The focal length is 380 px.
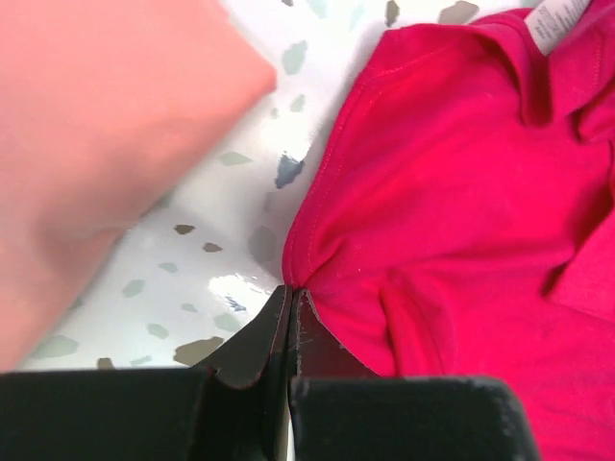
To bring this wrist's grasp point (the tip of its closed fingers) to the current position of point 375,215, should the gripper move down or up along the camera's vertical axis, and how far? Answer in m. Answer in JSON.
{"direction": "up", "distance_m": 0.034}

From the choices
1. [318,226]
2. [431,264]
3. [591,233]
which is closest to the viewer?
[318,226]

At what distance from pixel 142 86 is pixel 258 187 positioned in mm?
73

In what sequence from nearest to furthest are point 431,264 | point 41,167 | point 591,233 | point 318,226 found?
1. point 41,167
2. point 318,226
3. point 431,264
4. point 591,233

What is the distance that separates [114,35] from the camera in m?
0.127

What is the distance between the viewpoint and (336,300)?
191mm

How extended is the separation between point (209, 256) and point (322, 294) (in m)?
0.060

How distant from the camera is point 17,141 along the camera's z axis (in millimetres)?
122

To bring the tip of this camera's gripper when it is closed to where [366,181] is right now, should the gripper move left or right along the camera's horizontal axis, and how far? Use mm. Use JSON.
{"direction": "right", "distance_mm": 34}

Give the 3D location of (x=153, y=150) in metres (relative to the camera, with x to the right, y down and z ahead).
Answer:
(-0.058, -0.030, 0.135)

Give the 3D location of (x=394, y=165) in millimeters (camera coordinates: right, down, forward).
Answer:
(40, -34, 187)

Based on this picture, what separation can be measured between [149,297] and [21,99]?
10.1cm

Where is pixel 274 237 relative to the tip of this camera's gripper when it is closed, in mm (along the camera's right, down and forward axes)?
(-12, -22, 48)

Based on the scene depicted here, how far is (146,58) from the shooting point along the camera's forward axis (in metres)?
0.128

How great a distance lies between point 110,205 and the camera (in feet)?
0.464

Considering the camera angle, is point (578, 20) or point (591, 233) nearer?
point (578, 20)

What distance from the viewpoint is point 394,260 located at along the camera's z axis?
7.70 inches

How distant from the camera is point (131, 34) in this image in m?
0.128

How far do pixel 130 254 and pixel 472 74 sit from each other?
0.193 metres

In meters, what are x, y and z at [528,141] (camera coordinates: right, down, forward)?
(0.122, -0.052, 0.211)

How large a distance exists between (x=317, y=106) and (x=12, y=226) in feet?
0.445

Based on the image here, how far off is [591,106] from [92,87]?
0.239 m

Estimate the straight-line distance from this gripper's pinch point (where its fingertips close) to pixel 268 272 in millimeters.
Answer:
54

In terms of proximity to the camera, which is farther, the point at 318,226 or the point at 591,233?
the point at 591,233

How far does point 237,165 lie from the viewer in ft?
0.600

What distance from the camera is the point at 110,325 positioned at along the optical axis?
185mm
